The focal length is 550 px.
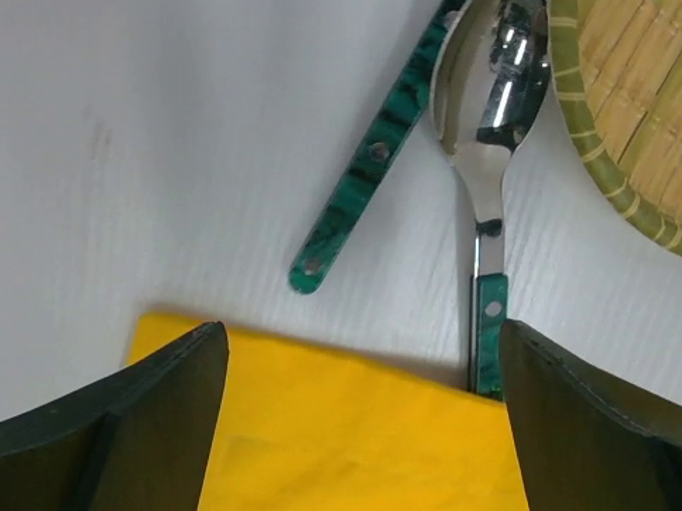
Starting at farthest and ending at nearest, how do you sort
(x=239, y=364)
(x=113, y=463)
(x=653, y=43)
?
(x=239, y=364), (x=653, y=43), (x=113, y=463)

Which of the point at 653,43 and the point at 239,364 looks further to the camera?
the point at 239,364

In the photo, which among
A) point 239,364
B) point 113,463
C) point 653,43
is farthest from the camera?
point 239,364

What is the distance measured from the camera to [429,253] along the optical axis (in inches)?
8.11

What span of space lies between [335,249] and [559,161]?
0.287 ft

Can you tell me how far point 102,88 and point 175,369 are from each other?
4.61 inches

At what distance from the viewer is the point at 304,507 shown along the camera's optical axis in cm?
23.4

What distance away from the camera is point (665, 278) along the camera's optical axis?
0.213 metres

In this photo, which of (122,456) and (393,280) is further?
(393,280)

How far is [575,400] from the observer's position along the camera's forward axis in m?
0.093

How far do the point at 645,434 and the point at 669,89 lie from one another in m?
0.156

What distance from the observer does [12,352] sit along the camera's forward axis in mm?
209

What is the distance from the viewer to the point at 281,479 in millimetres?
229

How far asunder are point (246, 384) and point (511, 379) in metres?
0.116

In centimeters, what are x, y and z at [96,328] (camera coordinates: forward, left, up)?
(20.8, 9.1, -2.7)

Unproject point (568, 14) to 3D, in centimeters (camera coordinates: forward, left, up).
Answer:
(16.9, -7.0, 7.5)

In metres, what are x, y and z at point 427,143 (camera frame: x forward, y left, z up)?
(0.195, -0.031, 0.040)

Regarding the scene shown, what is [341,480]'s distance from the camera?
0.231 metres

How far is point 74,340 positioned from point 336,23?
0.491 feet

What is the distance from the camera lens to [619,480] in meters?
0.077

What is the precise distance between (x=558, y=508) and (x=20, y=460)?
0.090m

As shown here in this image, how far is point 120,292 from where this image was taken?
205mm

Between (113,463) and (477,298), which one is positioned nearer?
(113,463)
